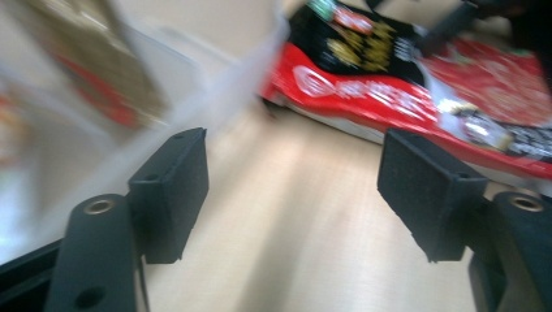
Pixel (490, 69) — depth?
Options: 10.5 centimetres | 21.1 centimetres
21.1 centimetres

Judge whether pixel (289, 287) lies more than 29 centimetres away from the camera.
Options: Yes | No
No

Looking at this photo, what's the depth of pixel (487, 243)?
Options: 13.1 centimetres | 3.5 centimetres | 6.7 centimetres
6.7 centimetres

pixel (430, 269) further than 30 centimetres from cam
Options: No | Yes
No

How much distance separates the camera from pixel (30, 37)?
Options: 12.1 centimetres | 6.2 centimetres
12.1 centimetres

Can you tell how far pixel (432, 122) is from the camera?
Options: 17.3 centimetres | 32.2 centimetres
17.3 centimetres

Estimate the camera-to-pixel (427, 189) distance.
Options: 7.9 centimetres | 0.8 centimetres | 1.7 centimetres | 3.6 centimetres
7.9 centimetres

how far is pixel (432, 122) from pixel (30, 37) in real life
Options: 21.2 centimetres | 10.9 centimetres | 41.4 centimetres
21.2 centimetres

